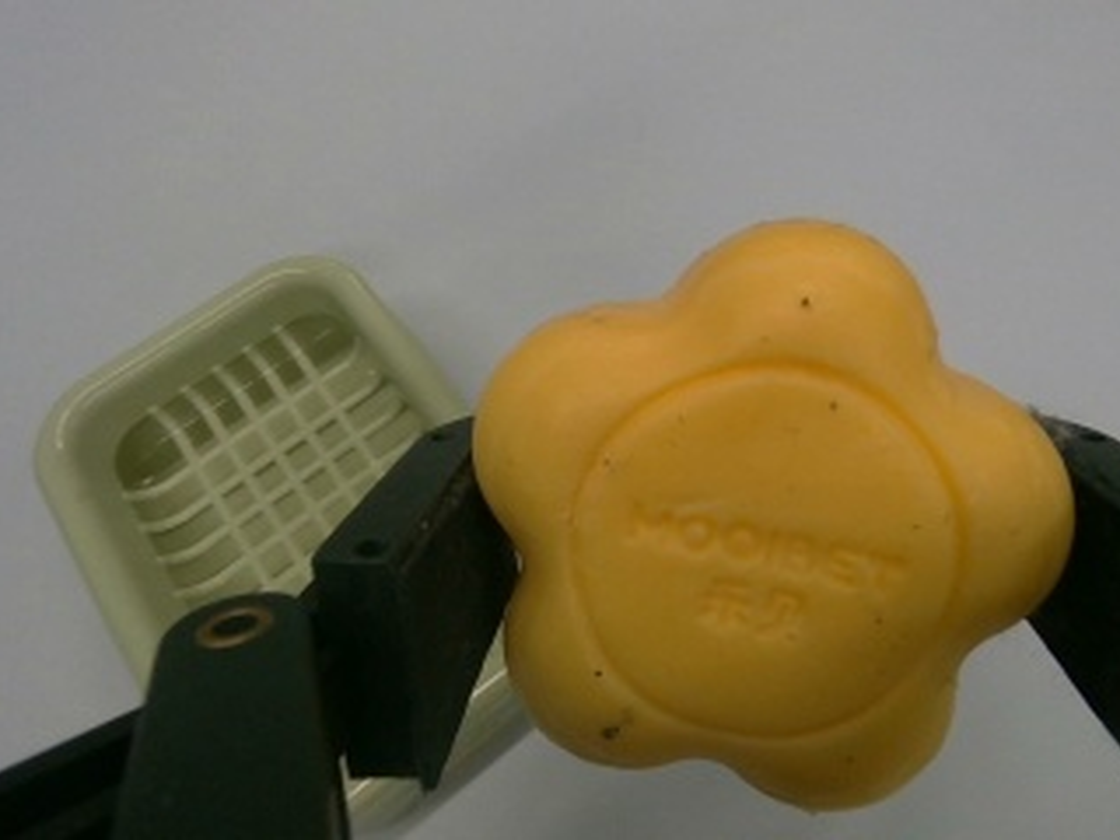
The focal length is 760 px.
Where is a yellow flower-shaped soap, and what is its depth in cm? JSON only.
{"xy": [782, 498], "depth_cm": 6.7}
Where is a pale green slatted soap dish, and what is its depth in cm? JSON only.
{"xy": [218, 446], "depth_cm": 19.0}
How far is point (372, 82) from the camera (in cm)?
25.1
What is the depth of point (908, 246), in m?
0.223
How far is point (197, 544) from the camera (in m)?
0.181
